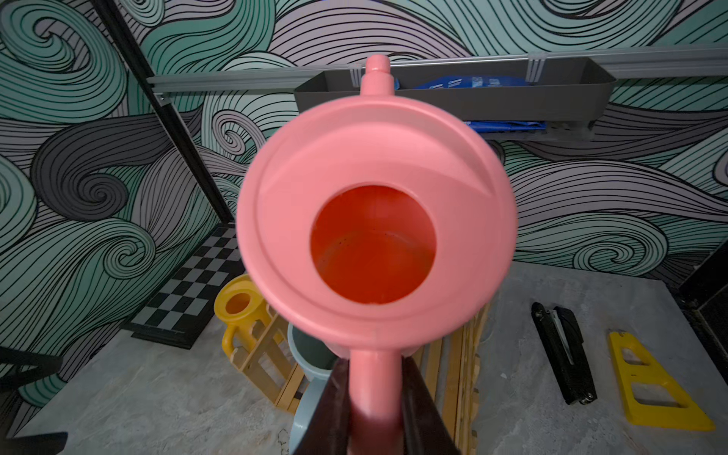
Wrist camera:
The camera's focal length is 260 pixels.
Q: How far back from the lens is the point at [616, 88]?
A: Approximately 0.389 m.
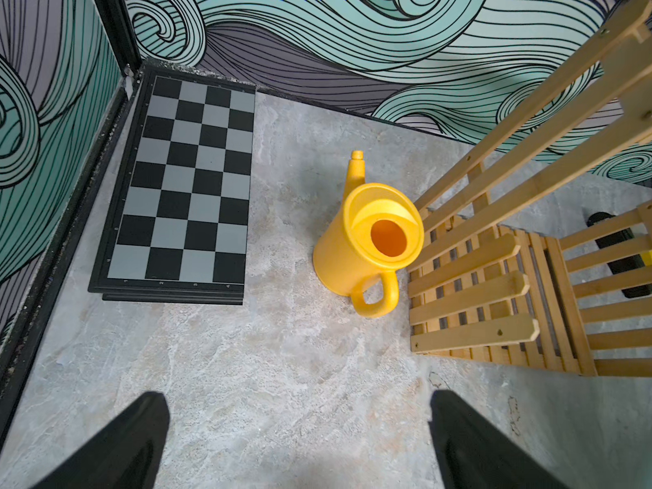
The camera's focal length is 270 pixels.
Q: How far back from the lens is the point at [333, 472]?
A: Approximately 0.304 m.
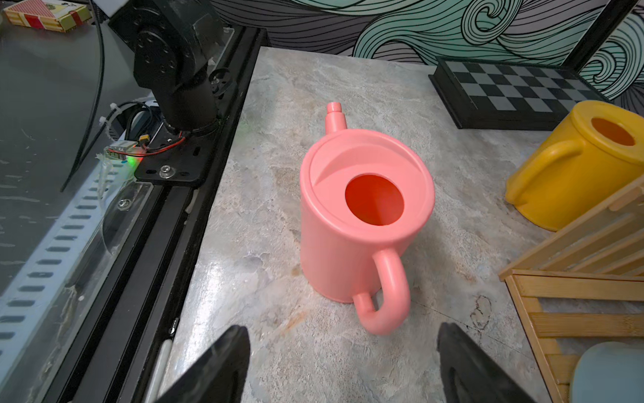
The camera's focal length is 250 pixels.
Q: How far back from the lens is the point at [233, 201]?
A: Approximately 0.294 m.
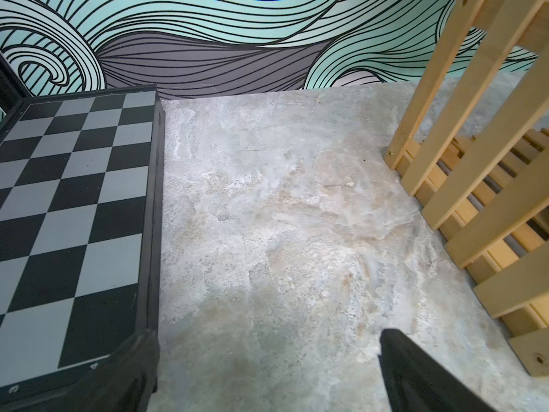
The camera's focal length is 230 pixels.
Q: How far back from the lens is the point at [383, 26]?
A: Approximately 0.382 m.
